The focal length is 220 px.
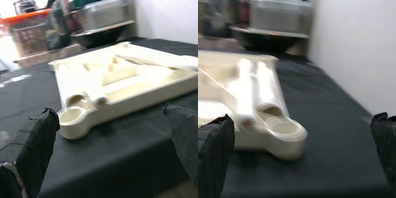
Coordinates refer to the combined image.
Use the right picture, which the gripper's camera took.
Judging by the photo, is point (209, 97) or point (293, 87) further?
point (293, 87)

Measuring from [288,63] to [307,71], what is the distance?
0.097 metres

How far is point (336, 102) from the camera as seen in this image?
0.538m

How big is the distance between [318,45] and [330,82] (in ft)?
0.871

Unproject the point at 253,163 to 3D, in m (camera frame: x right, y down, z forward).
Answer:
(-0.060, 0.088, 0.291)

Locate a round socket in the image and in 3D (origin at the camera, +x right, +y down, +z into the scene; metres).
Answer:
(284,129), at (-0.019, 0.045, 0.321)

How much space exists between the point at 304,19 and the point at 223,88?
0.659 meters

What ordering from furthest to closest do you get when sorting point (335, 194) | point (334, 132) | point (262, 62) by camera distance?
point (262, 62) > point (334, 132) > point (335, 194)

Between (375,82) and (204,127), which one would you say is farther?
(375,82)

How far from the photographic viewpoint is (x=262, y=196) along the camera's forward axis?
0.250m

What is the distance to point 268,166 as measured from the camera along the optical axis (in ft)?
0.957

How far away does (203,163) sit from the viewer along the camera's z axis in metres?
0.070

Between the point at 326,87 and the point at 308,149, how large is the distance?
1.059ft

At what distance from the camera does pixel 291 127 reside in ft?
1.072

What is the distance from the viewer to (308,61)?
2.991ft

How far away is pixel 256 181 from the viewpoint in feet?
0.859

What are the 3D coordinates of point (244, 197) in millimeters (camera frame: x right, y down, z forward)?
(-61, 114, 244)

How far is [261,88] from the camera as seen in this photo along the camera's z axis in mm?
437
